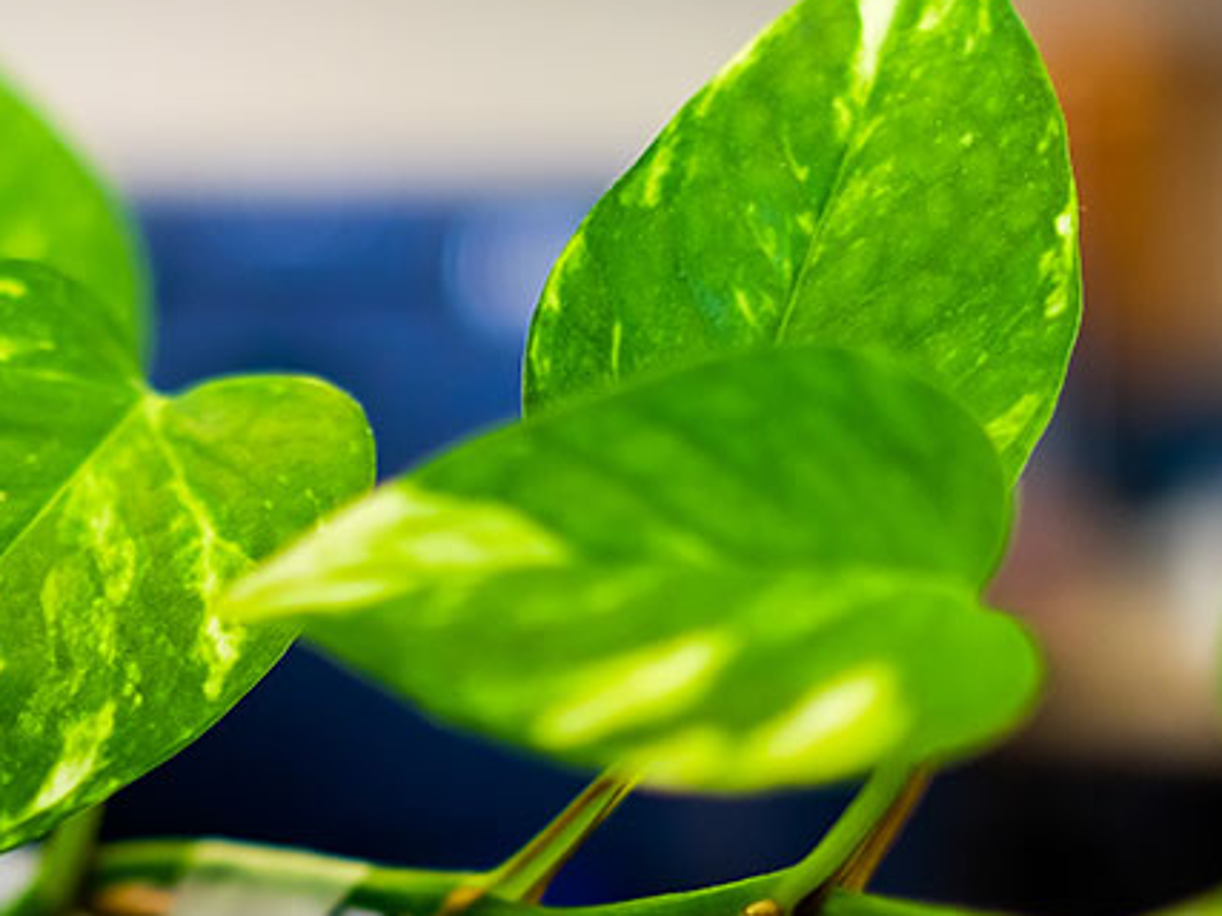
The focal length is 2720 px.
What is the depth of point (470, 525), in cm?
23.9
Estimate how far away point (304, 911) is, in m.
0.360
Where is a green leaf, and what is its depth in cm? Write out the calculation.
Pixel: (688, 579)
Edge pixels: (227, 599), (991, 571)
Span in pixels = sqrt((991 - 227)^2 + (599 - 571)^2) = 765 px
Physical span: about 6.8 cm
Distance from the camera = focal length * physical span / span in pixels = 2720 * 6.8 / 765 = 24.2 cm
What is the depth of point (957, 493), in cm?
25.2
